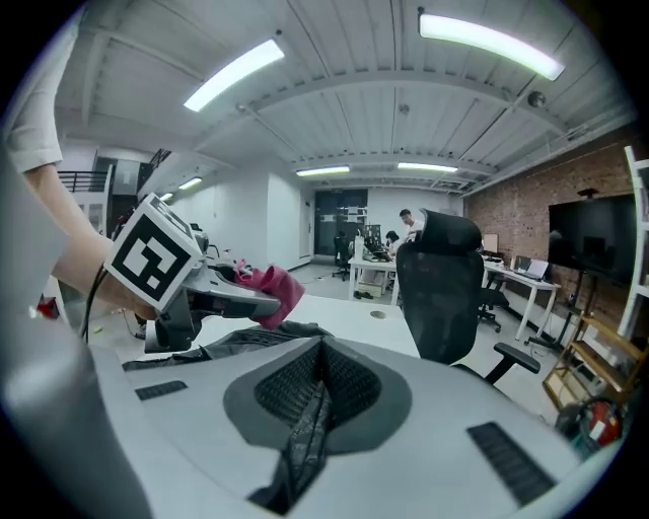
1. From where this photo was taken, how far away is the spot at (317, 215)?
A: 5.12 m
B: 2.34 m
A: 5.12 m
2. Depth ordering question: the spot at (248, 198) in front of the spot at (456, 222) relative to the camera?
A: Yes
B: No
B: No
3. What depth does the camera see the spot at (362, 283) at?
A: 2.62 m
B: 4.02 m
A: 2.62 m
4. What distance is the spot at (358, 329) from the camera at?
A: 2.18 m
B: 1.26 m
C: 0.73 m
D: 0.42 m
D: 0.42 m
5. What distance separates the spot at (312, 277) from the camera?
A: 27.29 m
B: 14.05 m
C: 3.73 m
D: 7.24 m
C: 3.73 m
